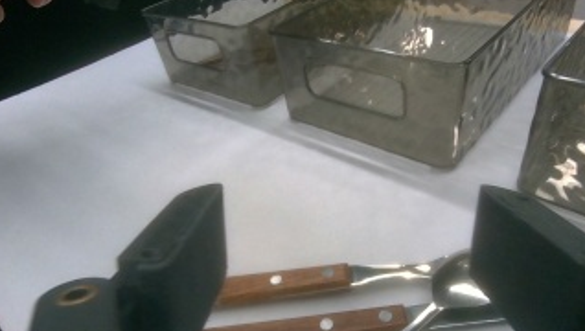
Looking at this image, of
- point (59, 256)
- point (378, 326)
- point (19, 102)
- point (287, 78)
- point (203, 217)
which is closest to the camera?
point (203, 217)

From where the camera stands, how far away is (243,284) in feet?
0.668

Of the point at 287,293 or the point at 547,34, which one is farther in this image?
the point at 547,34

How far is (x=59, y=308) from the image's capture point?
0.203 feet

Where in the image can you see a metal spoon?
(436, 308)

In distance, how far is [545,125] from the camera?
0.650ft

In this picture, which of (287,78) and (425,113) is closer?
(425,113)

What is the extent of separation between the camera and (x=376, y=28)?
1.333 feet

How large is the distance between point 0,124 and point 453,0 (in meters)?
0.507

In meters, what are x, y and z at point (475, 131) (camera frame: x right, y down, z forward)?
(0.125, -0.023, 0.267)

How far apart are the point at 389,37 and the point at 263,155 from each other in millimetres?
214

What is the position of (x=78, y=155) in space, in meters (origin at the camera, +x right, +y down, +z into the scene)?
(-0.187, -0.008, 0.360)

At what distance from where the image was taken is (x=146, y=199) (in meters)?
0.294

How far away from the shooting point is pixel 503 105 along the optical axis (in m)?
0.295

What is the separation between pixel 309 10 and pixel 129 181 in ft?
0.647

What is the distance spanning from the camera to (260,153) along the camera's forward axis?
0.316 meters

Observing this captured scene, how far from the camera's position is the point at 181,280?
0.233 ft

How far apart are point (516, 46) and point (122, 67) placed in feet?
1.434
